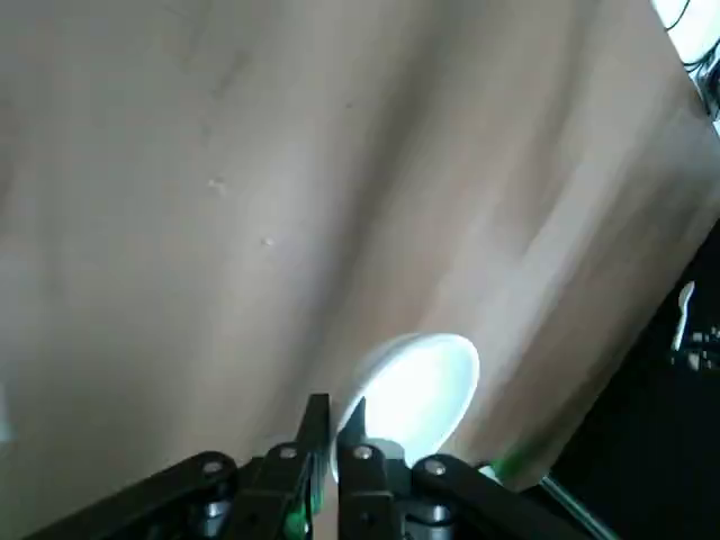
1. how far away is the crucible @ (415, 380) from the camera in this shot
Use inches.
7.4 inches
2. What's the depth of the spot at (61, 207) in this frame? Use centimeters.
30.3 centimeters
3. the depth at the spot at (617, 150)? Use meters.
0.733 meters
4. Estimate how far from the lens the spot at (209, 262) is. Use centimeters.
39.1 centimeters
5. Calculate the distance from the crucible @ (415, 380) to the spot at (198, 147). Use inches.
10.2 inches
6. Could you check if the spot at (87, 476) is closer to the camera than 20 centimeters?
no
